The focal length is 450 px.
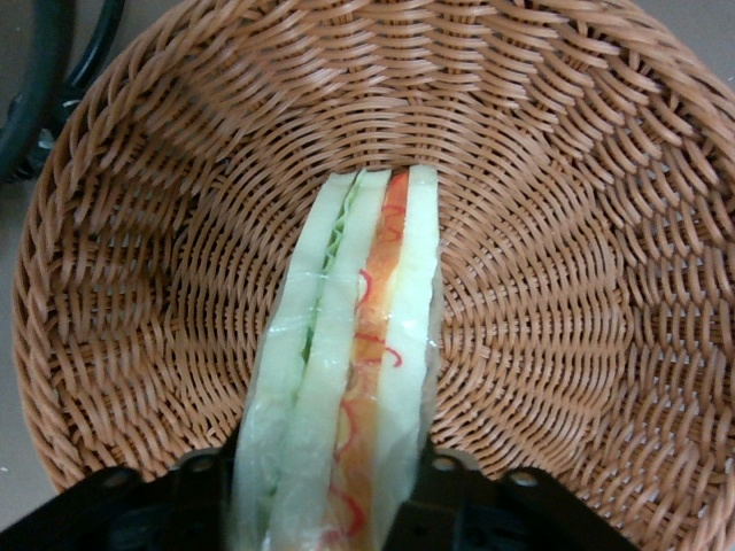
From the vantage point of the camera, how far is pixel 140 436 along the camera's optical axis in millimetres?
199

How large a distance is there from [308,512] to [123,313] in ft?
0.445

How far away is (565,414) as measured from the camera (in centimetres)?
20.7

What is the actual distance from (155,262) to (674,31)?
0.259m

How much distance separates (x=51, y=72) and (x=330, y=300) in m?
0.170

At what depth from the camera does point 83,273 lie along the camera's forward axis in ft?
0.580

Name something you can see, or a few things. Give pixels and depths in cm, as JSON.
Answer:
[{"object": "sandwich", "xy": [350, 380], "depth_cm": 12.3}]

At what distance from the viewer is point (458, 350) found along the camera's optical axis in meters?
0.205

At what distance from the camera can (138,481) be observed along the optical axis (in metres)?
0.111

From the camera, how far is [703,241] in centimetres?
17.2

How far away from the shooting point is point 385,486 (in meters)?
0.111

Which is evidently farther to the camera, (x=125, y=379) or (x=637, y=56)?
(x=125, y=379)

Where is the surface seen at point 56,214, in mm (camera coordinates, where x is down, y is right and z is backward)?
(-25, -115, -162)

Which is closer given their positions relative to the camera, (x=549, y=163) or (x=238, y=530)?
(x=238, y=530)

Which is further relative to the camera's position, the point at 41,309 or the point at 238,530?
the point at 41,309

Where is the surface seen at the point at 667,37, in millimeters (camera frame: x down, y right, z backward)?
(-82, 100, -150)

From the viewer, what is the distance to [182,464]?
11.5 centimetres

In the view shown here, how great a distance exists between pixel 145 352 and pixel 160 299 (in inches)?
1.02
